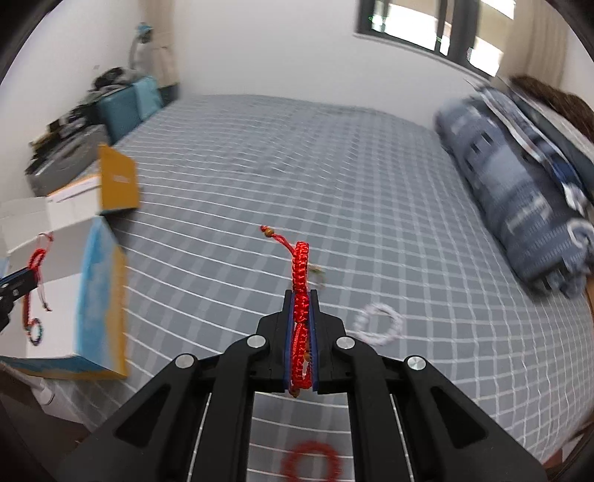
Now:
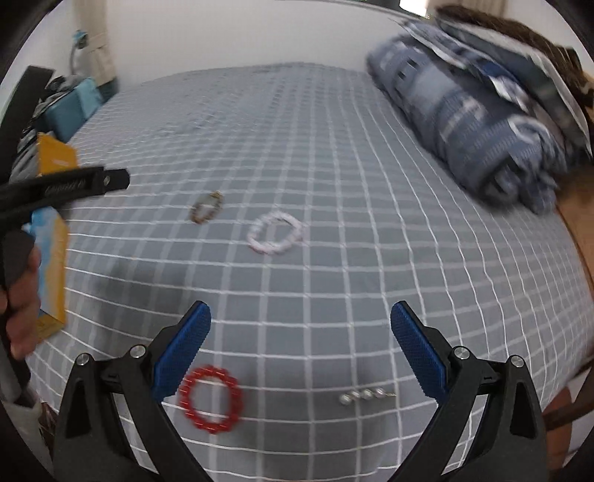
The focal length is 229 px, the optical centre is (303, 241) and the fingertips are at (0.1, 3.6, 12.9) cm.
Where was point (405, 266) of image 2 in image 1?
[471, 358]
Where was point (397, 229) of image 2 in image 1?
[468, 324]
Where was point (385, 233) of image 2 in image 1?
[461, 328]
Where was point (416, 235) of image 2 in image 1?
[481, 329]
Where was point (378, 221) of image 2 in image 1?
[457, 317]
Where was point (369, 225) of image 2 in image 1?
[449, 320]
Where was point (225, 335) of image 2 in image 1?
[334, 415]
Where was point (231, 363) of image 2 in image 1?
[336, 439]
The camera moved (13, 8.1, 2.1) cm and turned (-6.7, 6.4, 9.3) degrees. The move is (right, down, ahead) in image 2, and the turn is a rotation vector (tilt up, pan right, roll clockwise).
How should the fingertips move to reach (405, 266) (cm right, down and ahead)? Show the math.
Same point in image 1: (471, 358)
Lens distortion: too large to triangulate
Depth ≈ 29.2 cm
Right of the camera ≈ 14.2 cm
Down from the camera ≈ 3.4 cm
From the fingertips = (right, down, depth) - fingertips = (14.2, 3.4, 29.2) - (0.1, 3.6, 12.9) = (14.1, -0.2, 16.3) cm
Between the fingers? no
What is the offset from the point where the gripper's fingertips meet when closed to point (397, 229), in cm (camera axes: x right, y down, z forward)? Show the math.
Same point in image 1: (468, 324)
Lens distortion: too large to triangulate
Depth ≈ 33.0 cm
Right of the camera ≈ 14.4 cm
Down from the camera ≈ -1.8 cm
From the fingertips = (right, down, depth) - fingertips = (14.4, -1.8, 33.0) - (0.1, 3.6, 12.9) = (14.3, -5.4, 20.1) cm
Between the fingers? no
